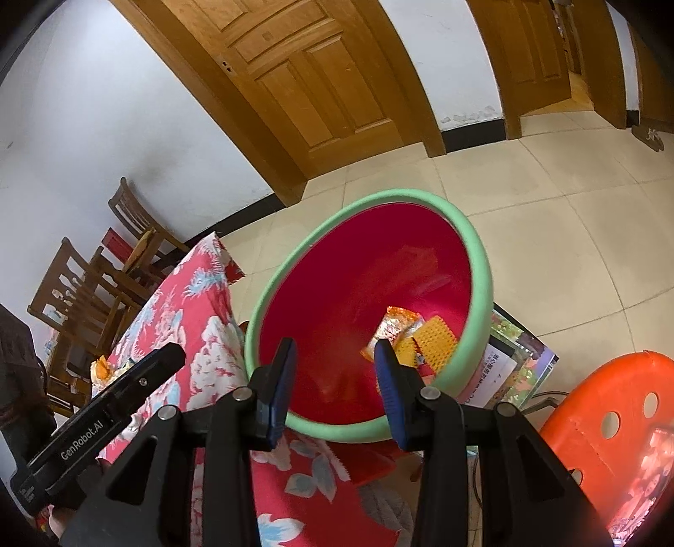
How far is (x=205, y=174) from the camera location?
4.544 ft

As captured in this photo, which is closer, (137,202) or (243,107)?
(243,107)

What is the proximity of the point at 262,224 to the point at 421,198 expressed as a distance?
59.31 inches

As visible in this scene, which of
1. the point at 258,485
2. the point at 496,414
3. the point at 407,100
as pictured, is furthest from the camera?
the point at 407,100

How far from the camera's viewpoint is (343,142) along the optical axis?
4.468ft

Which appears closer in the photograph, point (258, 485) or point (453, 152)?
point (258, 485)

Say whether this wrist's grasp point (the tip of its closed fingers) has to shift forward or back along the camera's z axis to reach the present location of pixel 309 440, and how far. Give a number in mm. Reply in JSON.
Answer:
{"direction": "forward", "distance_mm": 79}

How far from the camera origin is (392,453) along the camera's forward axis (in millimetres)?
290

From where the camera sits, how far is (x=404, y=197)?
244mm

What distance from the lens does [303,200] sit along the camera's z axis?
4.922 ft

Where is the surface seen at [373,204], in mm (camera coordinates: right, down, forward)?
(43, -82, 278)

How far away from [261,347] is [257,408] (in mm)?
201

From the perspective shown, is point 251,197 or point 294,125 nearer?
point 294,125

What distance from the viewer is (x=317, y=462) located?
18.8 cm

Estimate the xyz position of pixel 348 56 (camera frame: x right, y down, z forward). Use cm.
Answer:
(6.5, -110.3, 92.8)

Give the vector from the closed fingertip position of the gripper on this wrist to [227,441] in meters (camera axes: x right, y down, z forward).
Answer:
(-0.030, 0.007, -0.074)

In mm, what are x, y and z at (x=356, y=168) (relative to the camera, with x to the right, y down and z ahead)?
(126, -644, 1417)

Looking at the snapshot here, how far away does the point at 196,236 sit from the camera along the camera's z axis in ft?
6.094

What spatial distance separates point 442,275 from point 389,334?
0.134 meters

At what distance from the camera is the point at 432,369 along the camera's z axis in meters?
0.365

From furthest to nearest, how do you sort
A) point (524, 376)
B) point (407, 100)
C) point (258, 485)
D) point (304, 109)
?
point (304, 109) → point (407, 100) → point (524, 376) → point (258, 485)

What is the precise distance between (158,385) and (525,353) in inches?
17.71

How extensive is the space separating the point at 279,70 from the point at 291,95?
0.170m

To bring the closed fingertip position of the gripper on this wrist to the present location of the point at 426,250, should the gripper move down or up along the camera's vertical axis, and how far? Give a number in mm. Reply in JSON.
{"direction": "up", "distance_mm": 70}

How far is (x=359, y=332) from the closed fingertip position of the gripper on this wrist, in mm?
289

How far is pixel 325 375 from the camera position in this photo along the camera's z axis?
13.16 inches

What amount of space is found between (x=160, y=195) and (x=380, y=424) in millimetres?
2009
